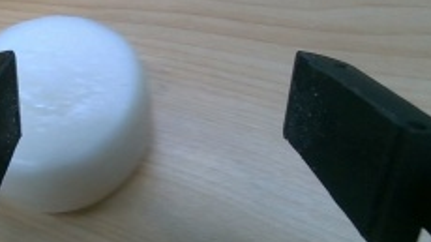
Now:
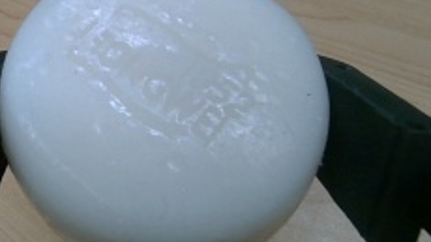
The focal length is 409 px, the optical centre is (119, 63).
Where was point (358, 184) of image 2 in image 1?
on the gripper
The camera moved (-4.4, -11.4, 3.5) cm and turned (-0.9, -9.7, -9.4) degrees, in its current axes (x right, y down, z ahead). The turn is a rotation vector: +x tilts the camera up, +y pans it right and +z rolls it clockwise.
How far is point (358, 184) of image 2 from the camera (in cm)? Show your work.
In image 1: it moves with the camera, so can't triangulate
Depth by eye ≈ 7.7 cm
